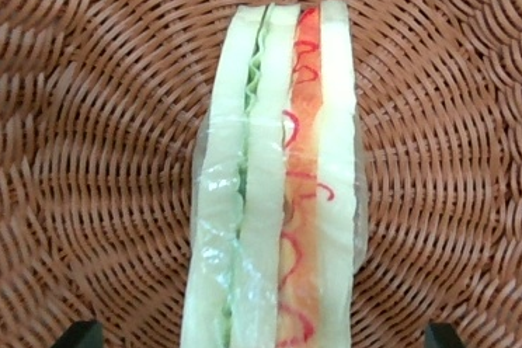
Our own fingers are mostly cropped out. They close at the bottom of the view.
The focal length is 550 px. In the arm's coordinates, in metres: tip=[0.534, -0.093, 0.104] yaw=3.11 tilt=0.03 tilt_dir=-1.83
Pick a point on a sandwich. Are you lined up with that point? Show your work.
Sandwich: pixel (274, 235)
Where the gripper would land: (267, 331)
Error right in the picture ≈ 0.002 m
Error up in the picture ≈ 0.029 m
Picture right, in the arm's axes = (cos(yaw), sin(yaw)) = (cos(3.11), sin(3.11)) = (-1.000, 0.032)
Picture up, in the arm's axes = (-sin(yaw), cos(yaw)) = (-0.032, -1.000)
Move = error right · picture right + error up · picture up = 0.002 · (-1.000, 0.032) + 0.029 · (-0.032, -1.000) = (-0.003, -0.029) m
Goal = tip + move = (0.534, -0.093) + (-0.003, -0.029) = (0.531, -0.122) m
Length of the move = √((-0.003)² + (-0.029)²) = 0.029 m
Lined up (within 0.02 m)? 0.029 ≥ 0.02, so no
